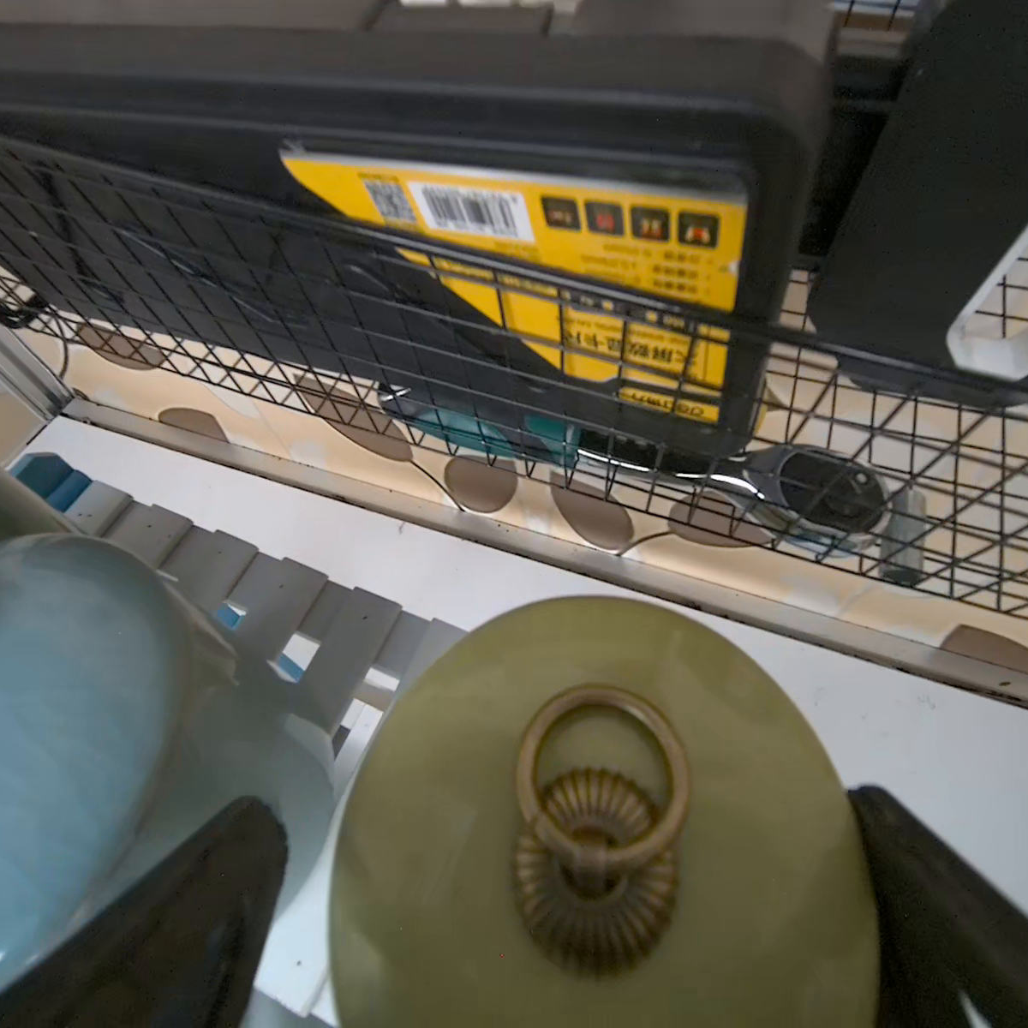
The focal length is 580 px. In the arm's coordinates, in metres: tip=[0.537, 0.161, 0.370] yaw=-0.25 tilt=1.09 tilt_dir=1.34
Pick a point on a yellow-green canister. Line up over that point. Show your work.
Yellow-green canister: pixel (600, 802)
Going straight down, the gripper lands at: (550, 830)
Error right in the picture ≈ 0.008 m
Error up in the picture ≈ -0.001 m
Picture right, in the arm's axes = (cos(yaw), sin(yaw)) = (cos(-0.25), sin(-0.25)) = (0.969, -0.247)
Picture up, in the arm's axes = (-sin(yaw), cos(yaw)) = (0.247, 0.969)
Move = error right × picture right + error up × picture up = 0.008 × (0.969, -0.247) + (-0.001) × (0.247, 0.969) = (0.008, -0.003) m
New position = tip + move = (0.537, 0.161) + (0.008, -0.003) = (0.545, 0.158) m
Length of the move = √(0.008² + (-0.003)²) = 0.009 m
Already lined up (within 0.02 m)? 0.009 < 0.02, so yes
